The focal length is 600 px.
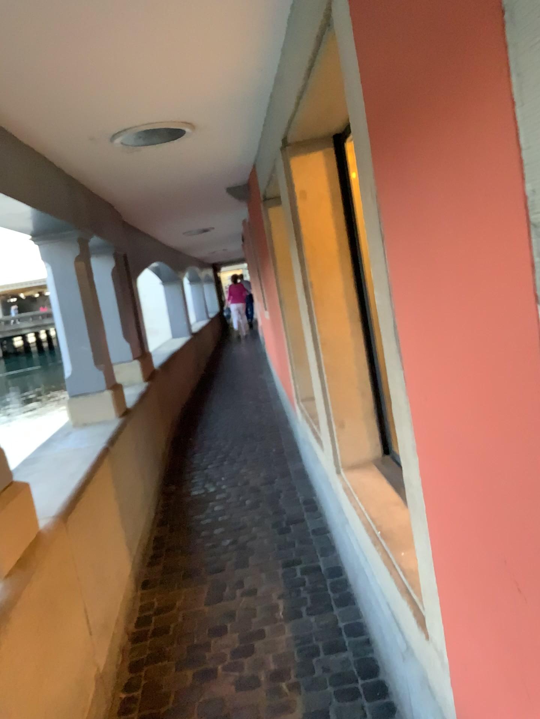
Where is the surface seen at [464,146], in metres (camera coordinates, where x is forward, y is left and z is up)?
(0.70, -0.23, 0.24)

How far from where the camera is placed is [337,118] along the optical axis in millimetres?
1896

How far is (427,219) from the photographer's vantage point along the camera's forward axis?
34.0 inches

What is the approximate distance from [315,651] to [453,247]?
1.91 metres

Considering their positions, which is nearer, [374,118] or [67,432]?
[374,118]

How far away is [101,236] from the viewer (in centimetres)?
399

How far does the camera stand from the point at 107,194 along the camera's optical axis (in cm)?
387

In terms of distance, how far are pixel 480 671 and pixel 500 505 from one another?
0.39 meters

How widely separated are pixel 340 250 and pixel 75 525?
4.83ft

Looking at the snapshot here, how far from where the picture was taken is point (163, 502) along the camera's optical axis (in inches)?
160

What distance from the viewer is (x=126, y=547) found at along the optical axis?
2.89 metres

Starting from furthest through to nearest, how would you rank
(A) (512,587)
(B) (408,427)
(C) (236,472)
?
(C) (236,472)
(B) (408,427)
(A) (512,587)

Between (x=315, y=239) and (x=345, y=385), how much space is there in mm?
620

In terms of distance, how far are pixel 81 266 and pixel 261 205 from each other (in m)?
1.28

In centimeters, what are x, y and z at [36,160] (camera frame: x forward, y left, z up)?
(254, 98, 81)

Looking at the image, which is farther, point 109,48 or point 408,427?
point 109,48

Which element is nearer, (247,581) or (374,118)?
(374,118)

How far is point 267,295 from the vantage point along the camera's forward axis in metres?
4.32

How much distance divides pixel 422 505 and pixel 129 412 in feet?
9.96

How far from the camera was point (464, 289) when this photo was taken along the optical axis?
2.53 feet

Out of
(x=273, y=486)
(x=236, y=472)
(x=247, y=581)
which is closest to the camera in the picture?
(x=247, y=581)

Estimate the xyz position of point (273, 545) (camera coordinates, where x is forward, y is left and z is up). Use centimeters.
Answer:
(316, -2, -102)

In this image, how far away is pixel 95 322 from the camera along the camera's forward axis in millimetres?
3600
